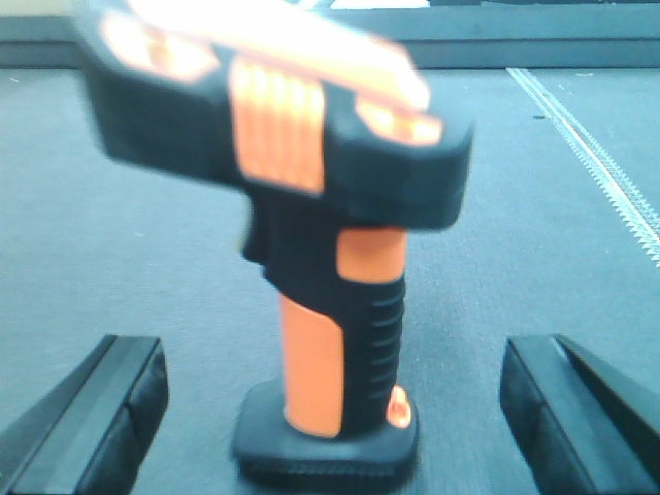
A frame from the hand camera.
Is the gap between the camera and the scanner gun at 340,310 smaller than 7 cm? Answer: no
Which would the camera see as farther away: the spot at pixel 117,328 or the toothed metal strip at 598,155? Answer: the toothed metal strip at 598,155
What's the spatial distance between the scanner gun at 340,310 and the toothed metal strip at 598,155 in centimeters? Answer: 42.1 cm
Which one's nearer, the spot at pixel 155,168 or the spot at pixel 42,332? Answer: the spot at pixel 155,168
